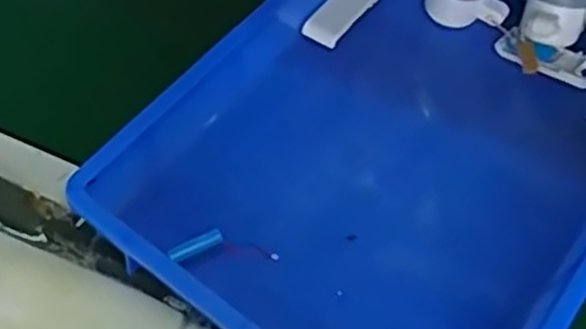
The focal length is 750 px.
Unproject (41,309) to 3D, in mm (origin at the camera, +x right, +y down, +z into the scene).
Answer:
(-200, 116, 586)

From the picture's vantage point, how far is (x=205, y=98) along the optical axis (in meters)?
0.68

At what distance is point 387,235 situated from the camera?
664 mm

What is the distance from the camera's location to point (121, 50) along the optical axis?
1191 mm

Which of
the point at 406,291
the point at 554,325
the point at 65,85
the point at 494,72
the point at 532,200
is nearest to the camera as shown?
the point at 554,325

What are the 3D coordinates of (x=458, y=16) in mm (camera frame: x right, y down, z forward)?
(170, -153, 800)

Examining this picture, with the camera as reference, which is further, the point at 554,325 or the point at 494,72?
the point at 494,72

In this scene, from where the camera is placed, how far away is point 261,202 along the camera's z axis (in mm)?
651

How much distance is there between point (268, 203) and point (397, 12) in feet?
0.92

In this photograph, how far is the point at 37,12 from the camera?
1.14m

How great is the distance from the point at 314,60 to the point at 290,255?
0.709 ft

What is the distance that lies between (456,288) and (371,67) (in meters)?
0.24

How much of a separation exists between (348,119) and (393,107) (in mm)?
50

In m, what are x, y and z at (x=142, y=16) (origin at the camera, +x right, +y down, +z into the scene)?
(-0.236, -0.233, 1.176)

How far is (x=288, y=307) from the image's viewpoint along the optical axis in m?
0.62

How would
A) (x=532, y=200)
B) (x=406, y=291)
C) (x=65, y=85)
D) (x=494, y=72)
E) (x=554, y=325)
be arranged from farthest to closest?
(x=65, y=85) > (x=494, y=72) > (x=532, y=200) > (x=406, y=291) > (x=554, y=325)

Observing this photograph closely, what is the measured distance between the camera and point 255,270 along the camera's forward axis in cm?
62.6

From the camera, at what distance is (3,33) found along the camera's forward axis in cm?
114.4

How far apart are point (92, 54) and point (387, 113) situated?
2.043 feet

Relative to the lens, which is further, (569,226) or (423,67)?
(423,67)

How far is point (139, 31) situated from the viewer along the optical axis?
1185mm

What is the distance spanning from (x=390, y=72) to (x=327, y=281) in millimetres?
243

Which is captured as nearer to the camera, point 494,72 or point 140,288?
point 140,288
